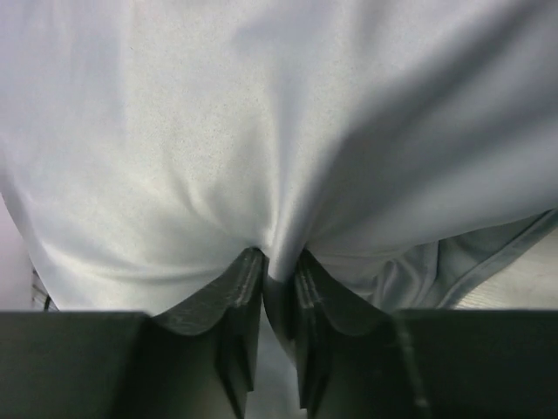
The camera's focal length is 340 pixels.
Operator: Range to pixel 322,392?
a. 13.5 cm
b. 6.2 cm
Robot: b
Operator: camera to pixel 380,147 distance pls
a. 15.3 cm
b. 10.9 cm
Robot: b
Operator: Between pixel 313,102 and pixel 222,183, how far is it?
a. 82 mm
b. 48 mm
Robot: b
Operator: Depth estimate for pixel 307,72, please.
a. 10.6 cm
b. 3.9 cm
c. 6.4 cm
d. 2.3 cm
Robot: a
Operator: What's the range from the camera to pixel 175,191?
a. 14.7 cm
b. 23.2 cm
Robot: a
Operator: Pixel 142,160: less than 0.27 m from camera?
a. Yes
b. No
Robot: a
